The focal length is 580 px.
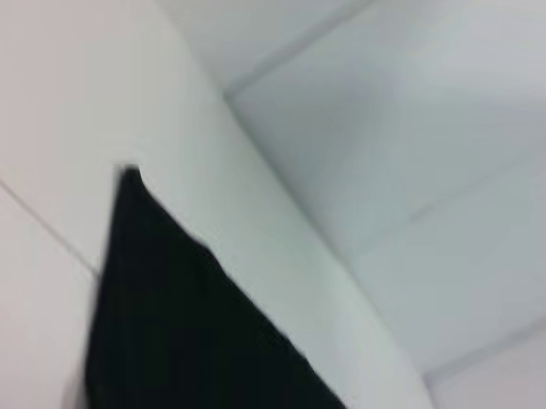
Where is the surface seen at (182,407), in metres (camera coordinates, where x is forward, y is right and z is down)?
(0.364, -0.056, 0.127)

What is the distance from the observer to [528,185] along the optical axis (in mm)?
1034

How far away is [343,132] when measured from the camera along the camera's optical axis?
96.8cm

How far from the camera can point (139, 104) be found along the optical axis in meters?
0.573

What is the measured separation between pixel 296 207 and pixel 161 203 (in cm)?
51.8

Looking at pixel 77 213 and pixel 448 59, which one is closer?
pixel 77 213

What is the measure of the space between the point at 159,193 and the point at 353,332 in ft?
1.640

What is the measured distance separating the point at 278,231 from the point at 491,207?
0.459 meters

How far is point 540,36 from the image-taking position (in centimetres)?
90.3

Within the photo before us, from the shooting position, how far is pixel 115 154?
1.553ft

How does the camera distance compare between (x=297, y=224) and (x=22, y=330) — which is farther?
(x=297, y=224)

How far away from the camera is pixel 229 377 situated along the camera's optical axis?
0.446 meters

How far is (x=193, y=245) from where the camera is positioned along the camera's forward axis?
50.8 centimetres

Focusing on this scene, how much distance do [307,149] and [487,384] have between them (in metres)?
0.612

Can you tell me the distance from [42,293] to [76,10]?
13.18 inches

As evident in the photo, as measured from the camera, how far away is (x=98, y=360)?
32.3 centimetres

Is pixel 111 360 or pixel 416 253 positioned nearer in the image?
pixel 111 360

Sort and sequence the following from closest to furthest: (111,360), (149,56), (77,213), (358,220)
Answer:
(111,360), (77,213), (149,56), (358,220)

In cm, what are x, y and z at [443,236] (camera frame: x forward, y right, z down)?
(108.1, 31.5, 5.9)

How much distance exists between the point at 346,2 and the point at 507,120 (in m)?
0.338

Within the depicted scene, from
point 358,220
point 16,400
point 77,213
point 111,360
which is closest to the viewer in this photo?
point 16,400

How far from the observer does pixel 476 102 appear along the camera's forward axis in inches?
37.51

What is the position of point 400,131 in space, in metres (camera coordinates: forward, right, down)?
(0.972, 0.212, -0.121)
